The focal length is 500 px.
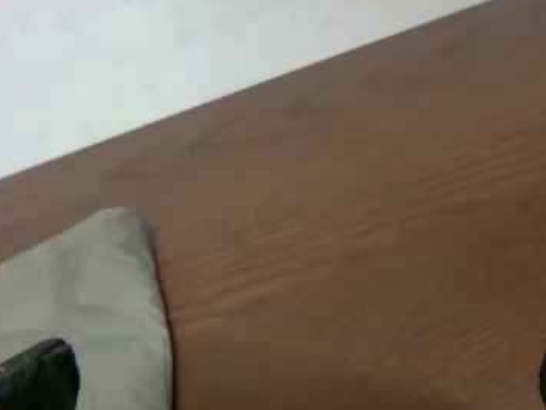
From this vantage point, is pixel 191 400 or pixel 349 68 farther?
pixel 349 68

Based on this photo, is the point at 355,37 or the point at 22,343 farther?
the point at 355,37

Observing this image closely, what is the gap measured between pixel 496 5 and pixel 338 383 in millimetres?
570

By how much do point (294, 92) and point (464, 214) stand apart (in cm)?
28.7

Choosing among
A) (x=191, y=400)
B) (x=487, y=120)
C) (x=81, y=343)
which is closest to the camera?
(x=191, y=400)

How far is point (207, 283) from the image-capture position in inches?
14.27

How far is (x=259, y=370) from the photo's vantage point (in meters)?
0.294

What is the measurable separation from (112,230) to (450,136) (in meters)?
0.288

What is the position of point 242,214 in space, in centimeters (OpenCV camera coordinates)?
(-2.4, 0.8, 41.6)

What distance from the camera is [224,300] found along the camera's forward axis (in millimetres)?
344

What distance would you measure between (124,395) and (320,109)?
348mm

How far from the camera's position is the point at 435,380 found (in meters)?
0.259

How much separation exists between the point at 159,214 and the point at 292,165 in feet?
0.412

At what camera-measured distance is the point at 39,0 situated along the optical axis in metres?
0.510

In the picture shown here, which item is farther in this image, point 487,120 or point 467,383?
point 487,120

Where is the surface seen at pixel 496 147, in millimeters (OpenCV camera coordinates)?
(185, -48, 397)

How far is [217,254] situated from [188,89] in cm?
28.3

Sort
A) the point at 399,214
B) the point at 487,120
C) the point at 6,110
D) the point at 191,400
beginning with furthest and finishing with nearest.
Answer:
the point at 6,110 > the point at 487,120 > the point at 399,214 > the point at 191,400

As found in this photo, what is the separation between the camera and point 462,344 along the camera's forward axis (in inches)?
10.62

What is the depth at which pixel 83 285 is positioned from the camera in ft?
1.152

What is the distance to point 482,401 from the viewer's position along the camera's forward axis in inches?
9.59

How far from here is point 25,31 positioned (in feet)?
1.707

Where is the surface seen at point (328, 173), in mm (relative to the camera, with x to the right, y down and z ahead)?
(48, -27, 429)
